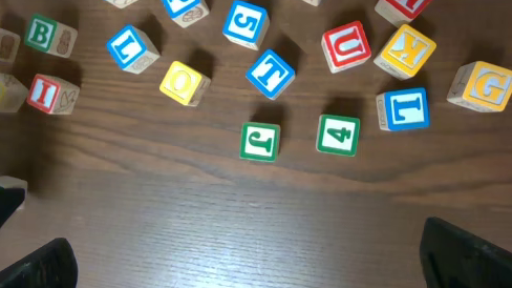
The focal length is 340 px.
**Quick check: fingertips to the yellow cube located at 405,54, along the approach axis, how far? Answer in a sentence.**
For the fingertips to be even with the yellow cube located at 405,54, the arm must advance 19.1 cm.

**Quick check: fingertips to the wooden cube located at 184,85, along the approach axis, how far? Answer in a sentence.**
For the fingertips to be even with the wooden cube located at 184,85, the arm must advance 21.1 cm.

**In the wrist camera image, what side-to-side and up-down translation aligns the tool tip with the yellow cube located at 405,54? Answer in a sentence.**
To point right at the yellow cube located at 405,54, I need to shift 12.9 cm right and 1.7 cm up.

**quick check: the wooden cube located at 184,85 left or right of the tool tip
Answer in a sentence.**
To center on the wooden cube located at 184,85, the arm must translate left.

